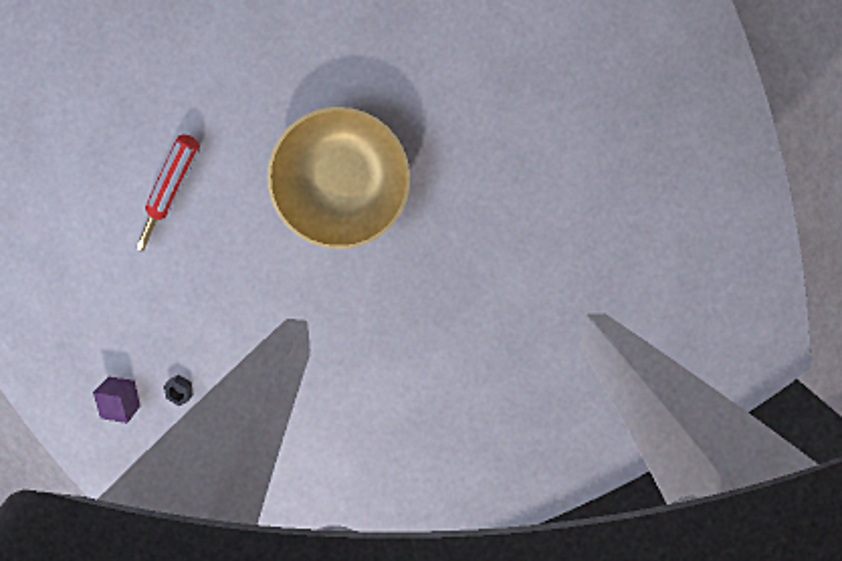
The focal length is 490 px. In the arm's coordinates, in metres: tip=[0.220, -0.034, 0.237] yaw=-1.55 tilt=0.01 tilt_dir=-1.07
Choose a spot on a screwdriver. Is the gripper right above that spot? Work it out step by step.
Screwdriver: pixel (168, 182)
Spot straight below the gripper: (417, 181)
Gap right in the image ≈ -0.201 m
Gap up in the image ≈ 0.011 m
Image right, in the arm's axes = (cos(yaw), sin(yaw)) = (cos(-1.55), sin(-1.55)) = (0.021, -1.000)
Image up, in the arm's axes = (-sin(yaw), cos(yaw)) = (1.000, 0.021)
Move = gap right × image right + gap up × image up = -0.201 × (0.021, -1.000) + 0.011 × (1.000, 0.021) = (0.007, 0.201) m
Target = tip + move = (0.220, -0.034) + (0.007, 0.201) = (0.227, 0.167) m
Distance to move = √(0.007² + 0.201²) = 0.201 m
Lined up (within 0.02 m)? 0.201 ≥ 0.02, so no
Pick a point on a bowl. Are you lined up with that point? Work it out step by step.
Bowl: pixel (338, 178)
Spot straight below the gripper: (417, 181)
Gap right in the image ≈ -0.062 m
Gap up in the image ≈ 0.005 m
Image right, in the arm's axes = (cos(yaw), sin(yaw)) = (cos(-1.55), sin(-1.55)) = (0.021, -1.000)
Image up, in the arm's axes = (-sin(yaw), cos(yaw)) = (1.000, 0.021)
Move = gap right × image right + gap up × image up = -0.062 × (0.021, -1.000) + 0.005 × (1.000, 0.021) = (0.004, 0.062) m
Target = tip + move = (0.220, -0.034) + (0.004, 0.062) = (0.224, 0.028) m
Distance to move = √(0.004² + 0.062²) = 0.062 m
Lined up (within 0.02 m)? 0.062 ≥ 0.02, so no
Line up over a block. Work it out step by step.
Block: pixel (118, 400)
Spot straight below the gripper: (417, 181)
Gap right in the image ≈ -0.296 m
Gap up in the image ≈ -0.195 m
Image right, in the arm's axes = (cos(yaw), sin(yaw)) = (cos(-1.55), sin(-1.55)) = (0.021, -1.000)
Image up, in the arm's axes = (-sin(yaw), cos(yaw)) = (1.000, 0.021)
Move = gap right × image right + gap up × image up = -0.296 × (0.021, -1.000) + (-0.195) × (1.000, 0.021) = (-0.201, 0.292) m
Target = tip + move = (0.220, -0.034) + (-0.201, 0.292) = (0.019, 0.258) m
Distance to move = √((-0.201)² + 0.292²) = 0.354 m
Already lined up (within 0.02 m)? 0.354 ≥ 0.02, so no
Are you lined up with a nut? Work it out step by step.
Nut: pixel (174, 394)
Spot straight below the gripper: (417, 181)
Gap right in the image ≈ -0.243 m
Gap up in the image ≈ -0.200 m
Image right, in the arm's axes = (cos(yaw), sin(yaw)) = (cos(-1.55), sin(-1.55)) = (0.021, -1.000)
Image up, in the arm's axes = (-sin(yaw), cos(yaw)) = (1.000, 0.021)
Move = gap right × image right + gap up × image up = -0.243 × (0.021, -1.000) + (-0.200) × (1.000, 0.021) = (-0.205, 0.239) m
Target = tip + move = (0.220, -0.034) + (-0.205, 0.239) = (0.015, 0.205) m
Distance to move = √((-0.205)² + 0.239²) = 0.315 m
Lined up (within 0.02 m)? 0.315 ≥ 0.02, so no
